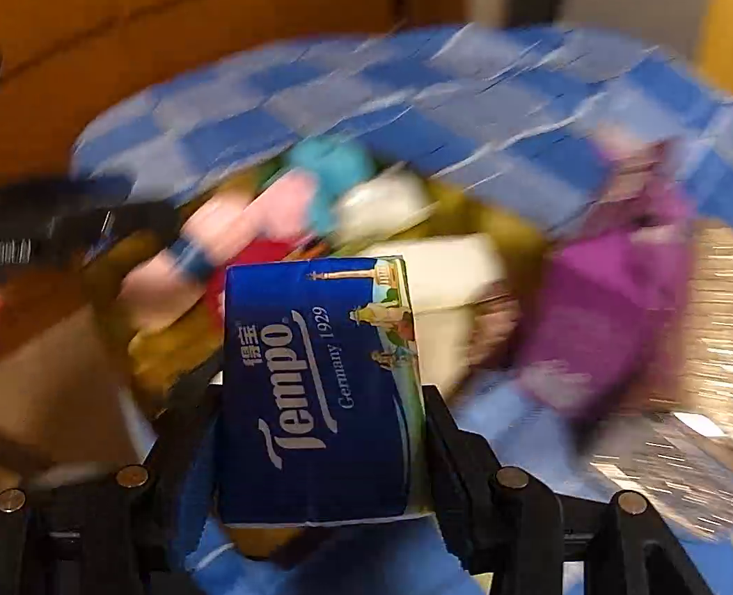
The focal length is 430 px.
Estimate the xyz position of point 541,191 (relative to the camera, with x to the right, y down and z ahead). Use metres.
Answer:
(0.178, -0.104, 0.396)

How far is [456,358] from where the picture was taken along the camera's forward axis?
0.252 meters

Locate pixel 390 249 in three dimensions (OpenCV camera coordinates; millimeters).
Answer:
(18, -35, 316)

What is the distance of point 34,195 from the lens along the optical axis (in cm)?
19.4

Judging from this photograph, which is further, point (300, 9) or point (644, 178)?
point (300, 9)

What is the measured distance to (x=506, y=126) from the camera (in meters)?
0.489

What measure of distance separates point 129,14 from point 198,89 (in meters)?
0.278

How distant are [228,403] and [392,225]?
0.246m

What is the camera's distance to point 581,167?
0.425 metres

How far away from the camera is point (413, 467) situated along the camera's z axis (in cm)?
9.5

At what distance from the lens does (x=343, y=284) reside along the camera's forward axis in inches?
4.60

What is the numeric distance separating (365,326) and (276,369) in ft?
0.086

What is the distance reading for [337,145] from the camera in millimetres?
362

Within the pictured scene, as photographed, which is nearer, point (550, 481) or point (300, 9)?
point (550, 481)

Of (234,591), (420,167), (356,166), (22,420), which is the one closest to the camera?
(234,591)

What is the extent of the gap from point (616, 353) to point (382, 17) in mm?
1233

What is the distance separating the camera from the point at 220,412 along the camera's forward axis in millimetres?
96

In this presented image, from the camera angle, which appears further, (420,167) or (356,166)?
(420,167)

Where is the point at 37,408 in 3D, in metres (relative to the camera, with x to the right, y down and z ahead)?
(-0.836, 0.301, 0.836)

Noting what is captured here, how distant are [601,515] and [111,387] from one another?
1.063 metres

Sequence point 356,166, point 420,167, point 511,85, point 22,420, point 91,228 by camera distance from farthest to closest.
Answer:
point 22,420
point 511,85
point 420,167
point 356,166
point 91,228

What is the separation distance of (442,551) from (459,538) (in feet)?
0.513

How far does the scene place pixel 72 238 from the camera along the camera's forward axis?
143 mm
